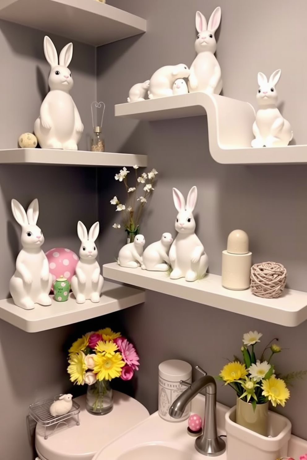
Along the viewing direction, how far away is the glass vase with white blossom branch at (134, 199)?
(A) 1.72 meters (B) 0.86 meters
(A) 1.72 meters
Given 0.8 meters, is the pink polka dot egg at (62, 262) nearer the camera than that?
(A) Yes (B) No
(B) No
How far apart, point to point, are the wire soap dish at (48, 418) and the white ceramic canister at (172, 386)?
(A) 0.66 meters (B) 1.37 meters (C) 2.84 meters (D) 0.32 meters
(D) 0.32 meters
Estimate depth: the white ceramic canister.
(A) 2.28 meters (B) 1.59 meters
(B) 1.59 meters
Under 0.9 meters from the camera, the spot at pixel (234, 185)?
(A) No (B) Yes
(A) No
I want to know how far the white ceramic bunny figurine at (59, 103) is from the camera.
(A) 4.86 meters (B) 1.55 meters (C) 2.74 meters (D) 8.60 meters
(B) 1.55 meters
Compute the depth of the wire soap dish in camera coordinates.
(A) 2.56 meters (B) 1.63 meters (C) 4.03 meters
(B) 1.63 meters
